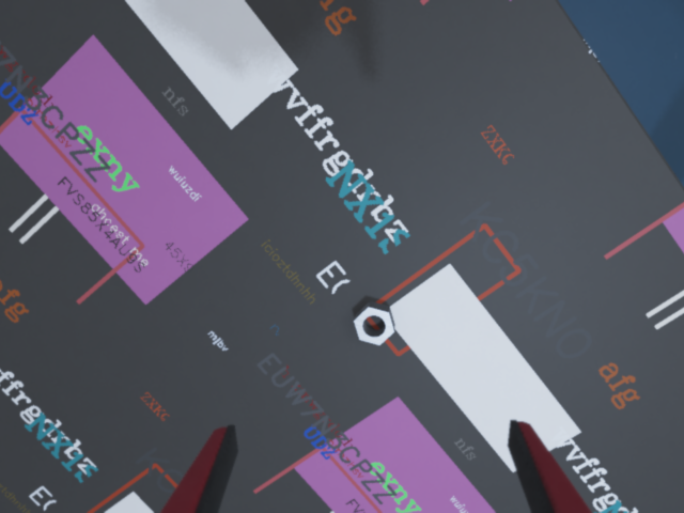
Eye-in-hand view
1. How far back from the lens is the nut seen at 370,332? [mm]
Somewhere near 367 mm.
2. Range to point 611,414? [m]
About 0.362 m from the camera.
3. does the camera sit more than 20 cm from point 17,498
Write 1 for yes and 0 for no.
1
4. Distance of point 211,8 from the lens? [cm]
Looks like 33.6 cm.
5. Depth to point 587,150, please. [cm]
Roughly 32.0 cm from the viewpoint.
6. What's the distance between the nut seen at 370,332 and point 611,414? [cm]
approx 18.9 cm
